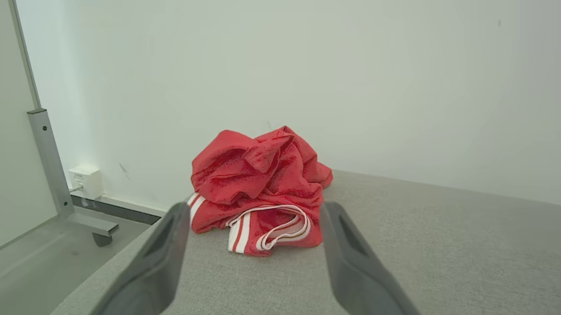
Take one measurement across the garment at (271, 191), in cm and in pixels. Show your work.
Physical size ≈ 14.9 cm
Endpoints: (192, 182), (323, 197)
Size in the image = sqrt((323 - 192)^2 + (197 - 182)^2) = 132 px
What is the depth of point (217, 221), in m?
0.372
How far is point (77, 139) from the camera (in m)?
0.981
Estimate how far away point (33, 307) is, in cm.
72.1
